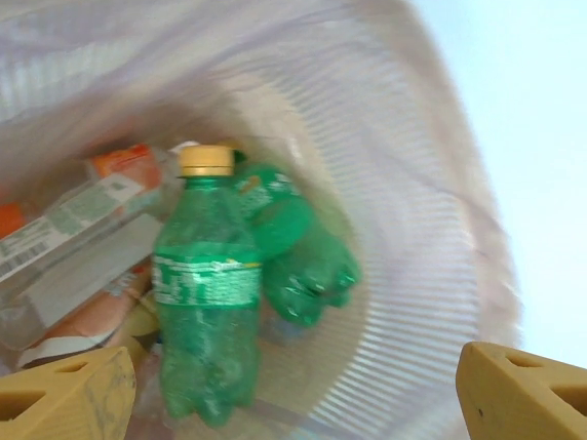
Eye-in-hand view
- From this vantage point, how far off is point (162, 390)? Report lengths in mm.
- Approximately 240 millimetres.
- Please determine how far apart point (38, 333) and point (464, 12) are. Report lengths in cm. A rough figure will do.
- Just about 27 centimetres.
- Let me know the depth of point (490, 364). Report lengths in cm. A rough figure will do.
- 8 centimetres, roughly.
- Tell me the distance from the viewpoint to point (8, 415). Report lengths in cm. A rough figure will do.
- About 7 centimetres from the camera.
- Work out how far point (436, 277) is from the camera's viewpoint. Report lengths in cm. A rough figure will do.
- Approximately 25 centimetres.
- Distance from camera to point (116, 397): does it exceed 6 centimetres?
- Yes
